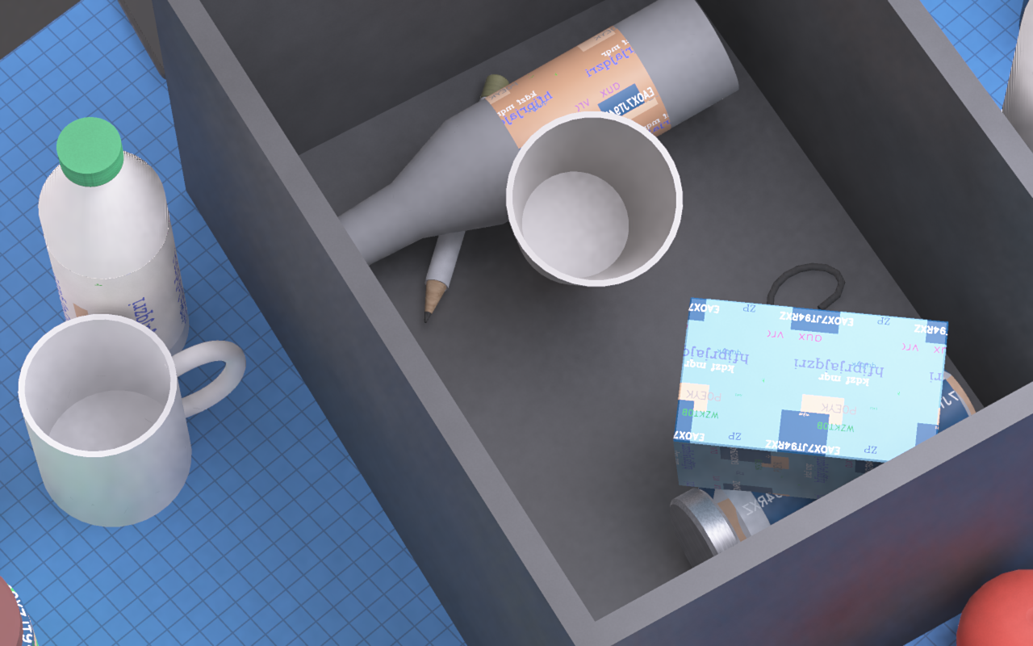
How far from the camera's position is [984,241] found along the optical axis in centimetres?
174.6

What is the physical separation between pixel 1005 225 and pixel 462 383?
12.03 inches

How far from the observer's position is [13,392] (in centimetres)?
186.7

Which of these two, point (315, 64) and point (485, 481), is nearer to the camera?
point (485, 481)

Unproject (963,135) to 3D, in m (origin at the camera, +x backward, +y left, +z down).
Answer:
(-1.705, -0.206, -0.086)

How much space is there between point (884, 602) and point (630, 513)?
6.26 inches

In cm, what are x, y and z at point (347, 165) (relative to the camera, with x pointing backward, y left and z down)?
(-192.1, 8.8, -8.2)

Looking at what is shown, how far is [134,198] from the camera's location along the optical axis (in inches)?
68.54

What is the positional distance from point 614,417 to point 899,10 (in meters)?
0.274

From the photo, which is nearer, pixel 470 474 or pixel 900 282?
pixel 470 474

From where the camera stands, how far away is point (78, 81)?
1.948 m

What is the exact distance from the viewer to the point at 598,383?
1864 millimetres

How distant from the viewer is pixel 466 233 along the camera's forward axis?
1903 mm

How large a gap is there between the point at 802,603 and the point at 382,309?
0.231 meters

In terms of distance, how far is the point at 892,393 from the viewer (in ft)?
5.599

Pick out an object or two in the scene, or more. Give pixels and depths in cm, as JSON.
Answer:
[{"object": "mug", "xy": [112, 407], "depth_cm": 185.9}, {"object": "bottle", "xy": [486, 138], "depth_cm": 184.7}]

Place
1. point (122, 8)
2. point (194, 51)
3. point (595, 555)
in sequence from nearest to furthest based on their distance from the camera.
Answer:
1. point (194, 51)
2. point (595, 555)
3. point (122, 8)

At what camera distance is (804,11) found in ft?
5.972
